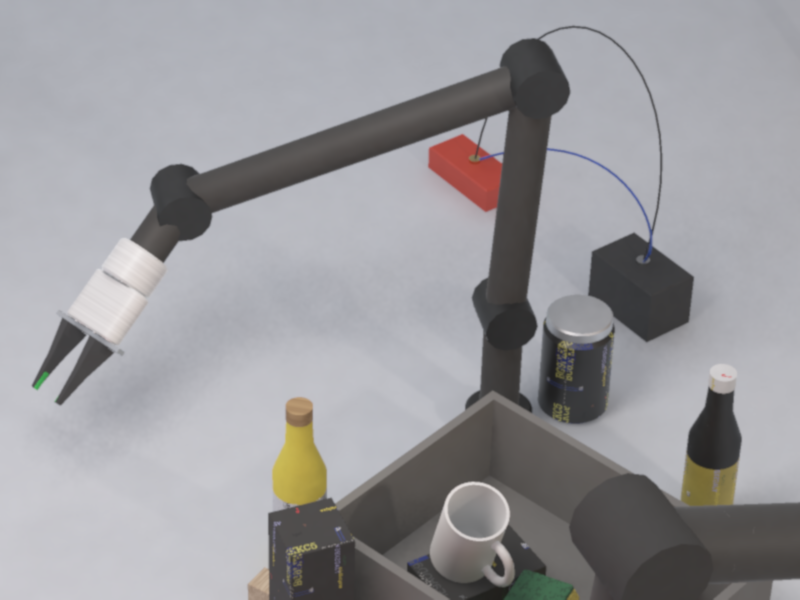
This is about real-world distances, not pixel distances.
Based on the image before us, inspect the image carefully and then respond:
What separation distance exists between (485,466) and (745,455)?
317 millimetres

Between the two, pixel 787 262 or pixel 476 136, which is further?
pixel 476 136

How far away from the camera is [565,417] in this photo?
3.048 m

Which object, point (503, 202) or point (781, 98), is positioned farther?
point (781, 98)

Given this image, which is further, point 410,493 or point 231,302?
point 231,302

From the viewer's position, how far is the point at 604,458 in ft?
9.287

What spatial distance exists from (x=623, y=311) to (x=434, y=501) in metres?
0.438

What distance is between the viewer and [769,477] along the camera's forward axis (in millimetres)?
2992

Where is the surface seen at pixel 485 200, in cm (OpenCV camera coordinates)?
(11.4, -13.3, 338.4)

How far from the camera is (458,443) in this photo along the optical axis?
289.0 cm

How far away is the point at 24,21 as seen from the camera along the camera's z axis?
375.2 cm

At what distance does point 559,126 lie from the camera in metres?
3.564

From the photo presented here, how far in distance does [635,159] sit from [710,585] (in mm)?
875

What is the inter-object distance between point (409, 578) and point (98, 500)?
448 mm

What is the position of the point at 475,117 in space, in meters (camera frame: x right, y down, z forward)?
(0.082, -0.199, 2.760)

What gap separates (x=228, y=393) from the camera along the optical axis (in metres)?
3.091

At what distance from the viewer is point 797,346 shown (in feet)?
10.456
